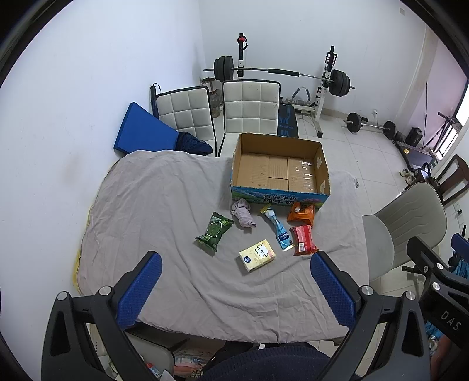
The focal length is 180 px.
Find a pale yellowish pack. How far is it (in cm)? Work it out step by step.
Position in the image: (259, 254)
Opposite edges: (252, 245), (262, 265)
Size in pixels = sqrt((262 - 252)^2 + (265 - 245)^2) = 22 px
True size: about 6.4 cm
Distance from the camera = focal length * true size / size in pixels = 180 * 6.4 / 22 = 52.4 cm
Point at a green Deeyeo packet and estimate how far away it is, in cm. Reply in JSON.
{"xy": [219, 224], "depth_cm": 54.9}
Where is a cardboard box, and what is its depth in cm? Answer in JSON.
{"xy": [274, 170], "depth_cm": 69.4}
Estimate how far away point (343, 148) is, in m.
1.764
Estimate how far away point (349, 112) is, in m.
1.980
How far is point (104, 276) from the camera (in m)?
0.455
